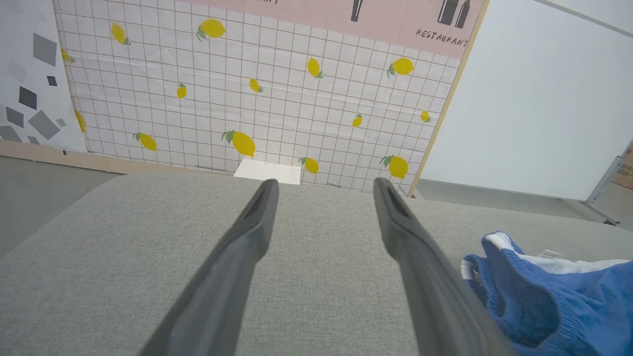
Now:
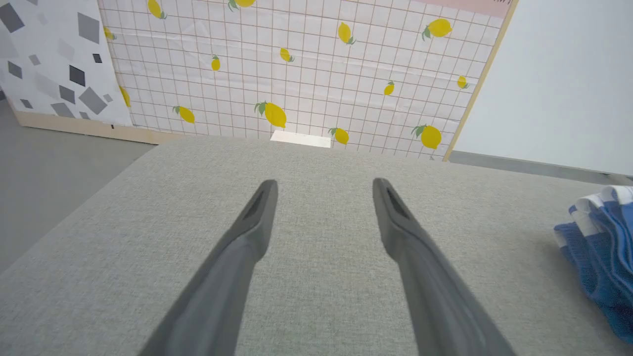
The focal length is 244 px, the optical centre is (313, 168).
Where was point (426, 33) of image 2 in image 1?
[391, 70]
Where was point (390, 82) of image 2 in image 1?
[358, 114]
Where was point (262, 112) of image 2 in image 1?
[229, 141]
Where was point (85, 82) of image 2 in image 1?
[37, 105]
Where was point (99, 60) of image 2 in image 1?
[54, 83]
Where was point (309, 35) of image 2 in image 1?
[279, 68]
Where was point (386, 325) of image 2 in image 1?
out of view
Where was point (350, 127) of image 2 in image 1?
[320, 157]
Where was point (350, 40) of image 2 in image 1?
[319, 74]
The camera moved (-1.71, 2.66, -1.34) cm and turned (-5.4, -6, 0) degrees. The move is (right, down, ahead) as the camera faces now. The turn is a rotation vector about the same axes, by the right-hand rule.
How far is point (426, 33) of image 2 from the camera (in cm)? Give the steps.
Match in image 1: (391, 70)
Lens distortion: small
With the camera's turn undone = (391, 70) rotated by (5.4, 6, 0) degrees = (425, 37)
Shift in y = 37 - 33 = 4 px, too small to triangulate
Depth ≈ 74.0 cm
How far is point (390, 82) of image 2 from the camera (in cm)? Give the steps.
Match in image 1: (358, 114)
Lens distortion: small
With the camera's turn undone = (358, 114) rotated by (5.4, 6, 0) degrees = (387, 88)
Shift in y = 88 - 82 = 6 px, too small to triangulate
Depth ≈ 82.6 cm
